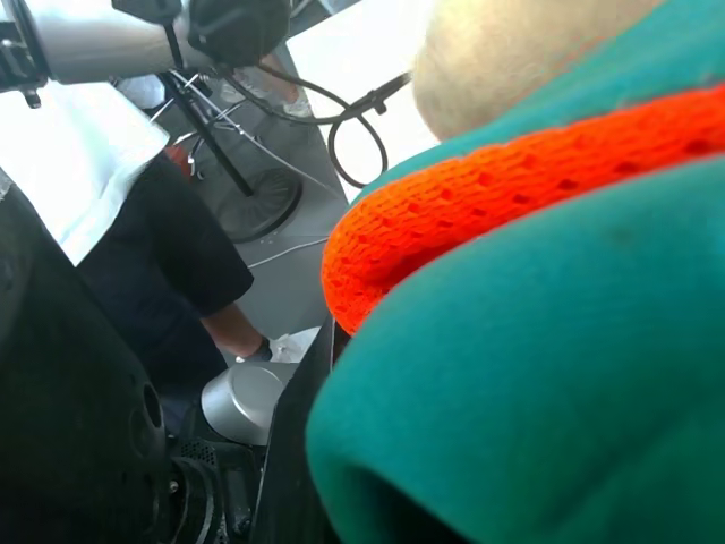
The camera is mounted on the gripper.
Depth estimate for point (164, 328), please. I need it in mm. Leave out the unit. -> 606
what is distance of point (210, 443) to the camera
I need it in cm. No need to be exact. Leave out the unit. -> 34
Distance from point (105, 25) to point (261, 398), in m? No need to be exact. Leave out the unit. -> 0.31
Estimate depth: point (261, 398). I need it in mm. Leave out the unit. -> 409
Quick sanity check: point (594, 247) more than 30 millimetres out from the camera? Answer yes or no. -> Yes.
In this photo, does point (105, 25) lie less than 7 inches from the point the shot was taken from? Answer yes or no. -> No.
